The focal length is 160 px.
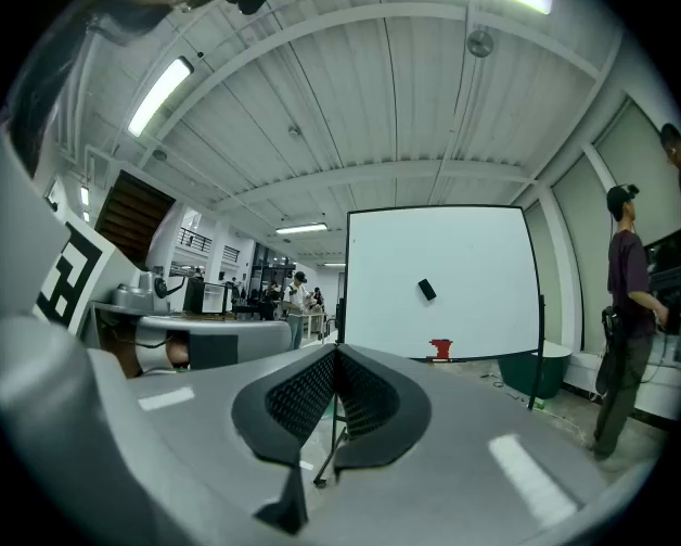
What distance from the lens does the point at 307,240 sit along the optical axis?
138.24 inches

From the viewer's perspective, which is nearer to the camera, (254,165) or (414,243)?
(414,243)

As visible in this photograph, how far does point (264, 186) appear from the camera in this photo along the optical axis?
2199mm

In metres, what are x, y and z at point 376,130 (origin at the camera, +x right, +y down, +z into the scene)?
(0.360, -1.409, 1.294)

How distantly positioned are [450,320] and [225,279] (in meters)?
4.59

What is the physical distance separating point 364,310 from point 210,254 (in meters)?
3.19

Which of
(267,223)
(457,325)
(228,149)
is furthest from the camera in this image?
(267,223)

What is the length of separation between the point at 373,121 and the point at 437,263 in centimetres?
146.8

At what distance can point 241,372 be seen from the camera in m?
0.06

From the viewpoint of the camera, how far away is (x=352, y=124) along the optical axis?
125.1cm

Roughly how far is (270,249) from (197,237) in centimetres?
210.3

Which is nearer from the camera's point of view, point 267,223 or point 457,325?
point 457,325

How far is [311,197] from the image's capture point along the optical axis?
243.0 cm

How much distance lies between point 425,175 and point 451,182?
0.55 m

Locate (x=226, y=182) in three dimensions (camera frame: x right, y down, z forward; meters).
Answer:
(-1.816, -1.420, 2.083)

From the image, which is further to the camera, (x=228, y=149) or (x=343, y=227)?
(x=343, y=227)

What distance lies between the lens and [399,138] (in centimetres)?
134.5

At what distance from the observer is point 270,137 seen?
1397 mm

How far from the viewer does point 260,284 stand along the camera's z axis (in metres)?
3.65

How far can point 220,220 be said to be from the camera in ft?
8.77

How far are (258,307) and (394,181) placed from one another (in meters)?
3.23

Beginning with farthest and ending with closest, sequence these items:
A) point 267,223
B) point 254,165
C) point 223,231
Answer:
point 267,223 → point 223,231 → point 254,165

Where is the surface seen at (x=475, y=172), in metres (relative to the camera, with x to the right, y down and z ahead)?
(1.530, -1.137, 1.354)
